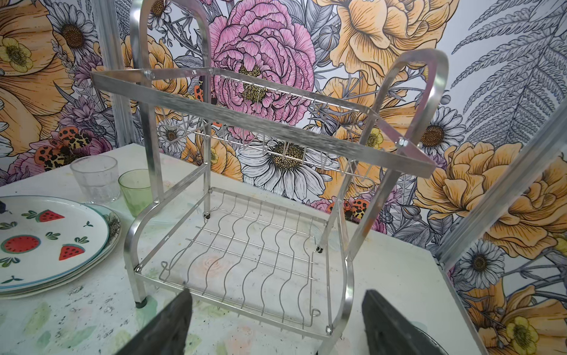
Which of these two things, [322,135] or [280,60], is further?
[280,60]

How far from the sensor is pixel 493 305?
467mm

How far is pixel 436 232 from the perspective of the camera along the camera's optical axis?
62.6 centimetres

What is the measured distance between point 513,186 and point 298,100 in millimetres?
577

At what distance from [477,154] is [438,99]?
47.4 cm

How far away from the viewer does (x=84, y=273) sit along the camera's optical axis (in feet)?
1.18

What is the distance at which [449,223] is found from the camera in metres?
0.60

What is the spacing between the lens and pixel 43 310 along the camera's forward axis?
302 millimetres

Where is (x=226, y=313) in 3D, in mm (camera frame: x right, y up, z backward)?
(-90, -208, -353)

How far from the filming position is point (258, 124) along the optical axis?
0.16 metres

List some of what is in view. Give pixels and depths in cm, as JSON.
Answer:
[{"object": "dish rack", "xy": [245, 184], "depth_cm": 70.2}]

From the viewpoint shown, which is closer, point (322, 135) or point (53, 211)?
point (322, 135)

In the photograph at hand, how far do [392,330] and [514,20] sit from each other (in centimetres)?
65.5

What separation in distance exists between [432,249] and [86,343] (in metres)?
0.86

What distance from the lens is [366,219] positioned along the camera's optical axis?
26.5 centimetres

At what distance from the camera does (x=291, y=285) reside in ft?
1.39

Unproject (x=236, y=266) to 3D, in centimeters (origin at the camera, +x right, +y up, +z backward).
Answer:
(-9.0, -16.0, -43.1)

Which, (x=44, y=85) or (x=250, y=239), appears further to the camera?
(x=44, y=85)
